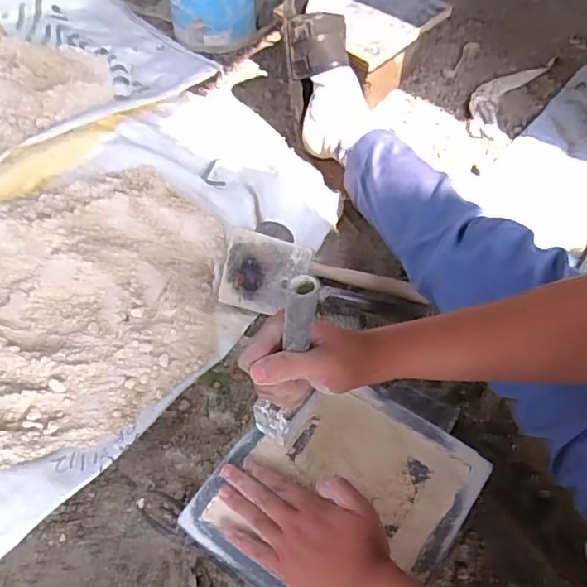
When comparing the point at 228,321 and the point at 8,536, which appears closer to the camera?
the point at 8,536

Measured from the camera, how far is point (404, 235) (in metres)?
0.747

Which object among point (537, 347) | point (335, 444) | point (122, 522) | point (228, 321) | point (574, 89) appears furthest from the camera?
point (574, 89)

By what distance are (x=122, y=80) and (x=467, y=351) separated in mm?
964

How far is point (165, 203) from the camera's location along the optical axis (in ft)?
3.029

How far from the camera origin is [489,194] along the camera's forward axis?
3.207 feet

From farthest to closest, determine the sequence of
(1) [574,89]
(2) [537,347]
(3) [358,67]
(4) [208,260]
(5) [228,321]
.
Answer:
(1) [574,89] → (3) [358,67] → (4) [208,260] → (5) [228,321] → (2) [537,347]

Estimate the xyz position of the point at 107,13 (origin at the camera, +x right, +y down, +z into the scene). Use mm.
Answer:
(-398, -583, 1283)

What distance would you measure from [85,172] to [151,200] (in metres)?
0.159

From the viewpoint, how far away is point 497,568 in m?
0.565

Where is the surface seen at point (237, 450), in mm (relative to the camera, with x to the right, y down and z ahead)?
(-60, 174, 548)

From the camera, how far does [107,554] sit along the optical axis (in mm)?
602

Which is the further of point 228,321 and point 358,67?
point 358,67

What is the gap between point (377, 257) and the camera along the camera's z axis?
0.901m

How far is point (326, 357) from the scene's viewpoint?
0.412 meters

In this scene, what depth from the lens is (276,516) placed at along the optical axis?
49.0cm

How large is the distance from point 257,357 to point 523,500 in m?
0.442

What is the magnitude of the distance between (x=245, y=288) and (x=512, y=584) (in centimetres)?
52.1

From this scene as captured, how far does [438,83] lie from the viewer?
1.165 m

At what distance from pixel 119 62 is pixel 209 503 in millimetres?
962

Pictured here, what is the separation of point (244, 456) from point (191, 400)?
0.203m

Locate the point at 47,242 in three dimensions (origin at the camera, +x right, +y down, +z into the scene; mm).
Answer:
(-376, -68, 853)

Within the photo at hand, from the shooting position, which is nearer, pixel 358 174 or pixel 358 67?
pixel 358 174
